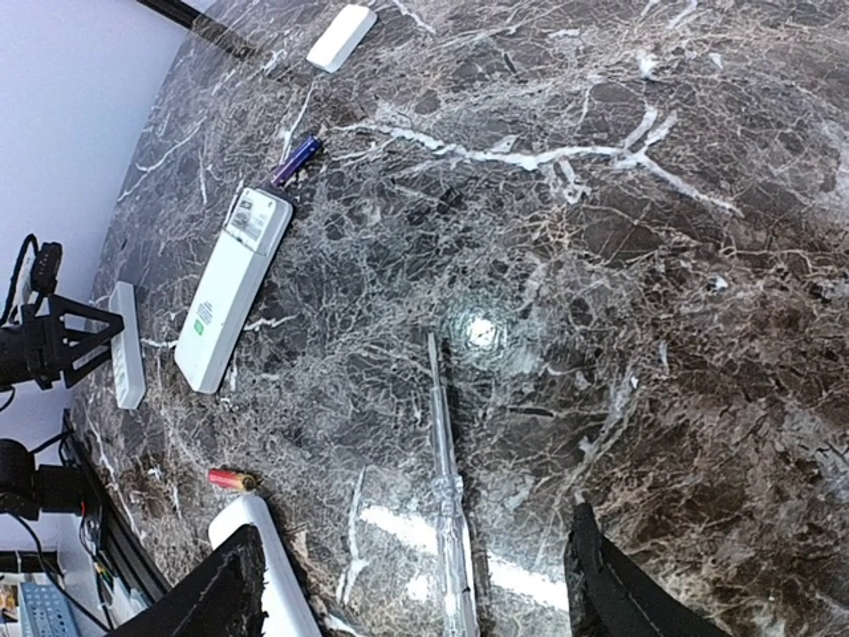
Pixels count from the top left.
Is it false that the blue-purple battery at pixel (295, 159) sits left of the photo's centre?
No.
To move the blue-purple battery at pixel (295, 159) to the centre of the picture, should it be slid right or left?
Right.
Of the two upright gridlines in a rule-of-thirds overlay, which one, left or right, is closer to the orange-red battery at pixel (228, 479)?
Left.
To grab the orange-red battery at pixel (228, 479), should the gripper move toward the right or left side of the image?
Left.
